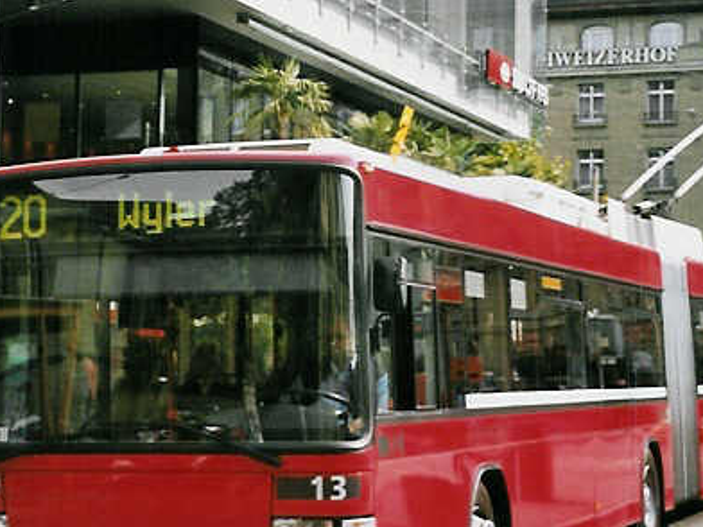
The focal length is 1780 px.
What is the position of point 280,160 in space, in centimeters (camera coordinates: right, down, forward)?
(-38, -56, 959)

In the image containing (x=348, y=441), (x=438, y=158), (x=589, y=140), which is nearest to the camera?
(x=348, y=441)

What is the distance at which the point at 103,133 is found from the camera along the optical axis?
103 ft

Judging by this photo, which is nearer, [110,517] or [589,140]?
[110,517]

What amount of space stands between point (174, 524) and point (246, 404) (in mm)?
732

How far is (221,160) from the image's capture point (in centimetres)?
963

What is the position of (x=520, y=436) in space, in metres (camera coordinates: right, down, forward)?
(1.15, 1.17, 12.17)

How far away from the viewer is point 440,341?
420 inches

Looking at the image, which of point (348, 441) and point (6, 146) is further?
point (6, 146)

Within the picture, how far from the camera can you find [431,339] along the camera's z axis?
34.4 ft

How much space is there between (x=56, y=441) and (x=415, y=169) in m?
2.73

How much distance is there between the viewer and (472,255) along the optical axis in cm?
1148

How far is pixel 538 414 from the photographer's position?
12.6 meters

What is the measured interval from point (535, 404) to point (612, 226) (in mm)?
3747

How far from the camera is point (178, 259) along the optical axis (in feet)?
31.1

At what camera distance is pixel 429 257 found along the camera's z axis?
1059 centimetres

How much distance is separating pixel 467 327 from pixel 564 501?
8.43 feet

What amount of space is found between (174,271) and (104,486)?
1197mm

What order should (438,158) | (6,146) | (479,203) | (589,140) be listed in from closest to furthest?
(479,203)
(6,146)
(438,158)
(589,140)

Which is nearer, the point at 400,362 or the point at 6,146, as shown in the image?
the point at 400,362

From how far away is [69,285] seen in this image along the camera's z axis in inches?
378

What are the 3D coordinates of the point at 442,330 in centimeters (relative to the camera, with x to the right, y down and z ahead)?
(54, 40, 1072)

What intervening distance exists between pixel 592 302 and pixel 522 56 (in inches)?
1258
